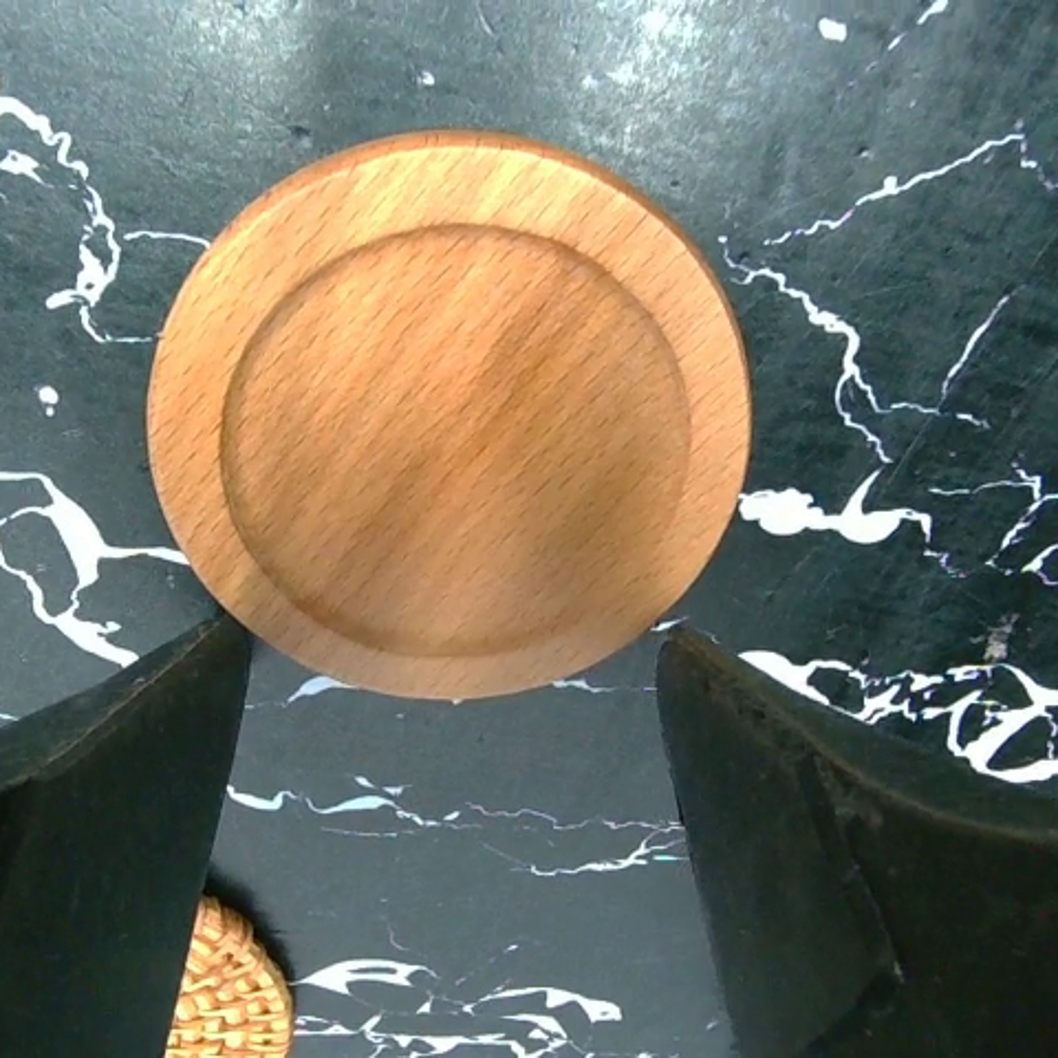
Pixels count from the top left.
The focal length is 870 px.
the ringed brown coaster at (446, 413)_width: 0.084 metres
